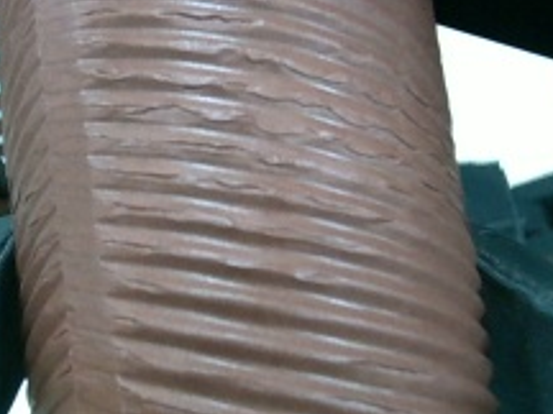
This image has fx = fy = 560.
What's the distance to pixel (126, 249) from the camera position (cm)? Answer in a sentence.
That's 6.0 centimeters.
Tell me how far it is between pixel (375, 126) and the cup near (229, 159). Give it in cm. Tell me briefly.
~1.9 centimeters
